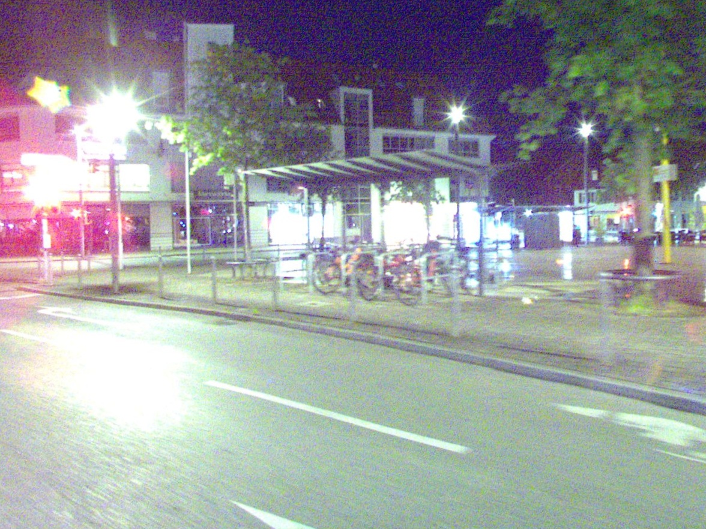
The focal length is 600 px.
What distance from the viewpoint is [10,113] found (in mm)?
41322

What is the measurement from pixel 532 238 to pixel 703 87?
28.5 m

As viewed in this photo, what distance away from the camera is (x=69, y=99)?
41892 millimetres

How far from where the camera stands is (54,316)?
38.4 ft

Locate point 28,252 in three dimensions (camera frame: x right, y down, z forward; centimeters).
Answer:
(-2227, -83, 4166)

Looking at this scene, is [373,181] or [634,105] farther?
[373,181]

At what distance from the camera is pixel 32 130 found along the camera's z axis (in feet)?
134

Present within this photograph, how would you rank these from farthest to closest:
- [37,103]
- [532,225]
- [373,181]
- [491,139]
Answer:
1. [491,139]
2. [37,103]
3. [532,225]
4. [373,181]

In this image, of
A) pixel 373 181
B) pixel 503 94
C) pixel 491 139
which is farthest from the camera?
pixel 491 139

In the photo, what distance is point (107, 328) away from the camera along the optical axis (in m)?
9.86

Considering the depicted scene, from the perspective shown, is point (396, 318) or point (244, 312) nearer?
point (396, 318)

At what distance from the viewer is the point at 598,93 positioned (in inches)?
369

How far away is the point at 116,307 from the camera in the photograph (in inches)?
513

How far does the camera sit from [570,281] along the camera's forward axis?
13.5 meters

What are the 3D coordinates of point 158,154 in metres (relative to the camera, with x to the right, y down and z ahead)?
(-14.44, -7.96, 44.44)

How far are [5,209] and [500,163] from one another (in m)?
41.0

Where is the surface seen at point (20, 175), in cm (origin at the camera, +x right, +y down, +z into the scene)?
(-2287, -599, 4136)

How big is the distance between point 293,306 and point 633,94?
260 inches

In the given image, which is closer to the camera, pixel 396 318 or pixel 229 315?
pixel 396 318

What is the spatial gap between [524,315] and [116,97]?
4218 cm

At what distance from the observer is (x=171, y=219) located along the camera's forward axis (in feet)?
149

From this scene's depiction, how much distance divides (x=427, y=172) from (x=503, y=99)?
2022 mm

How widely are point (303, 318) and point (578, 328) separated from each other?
4116mm
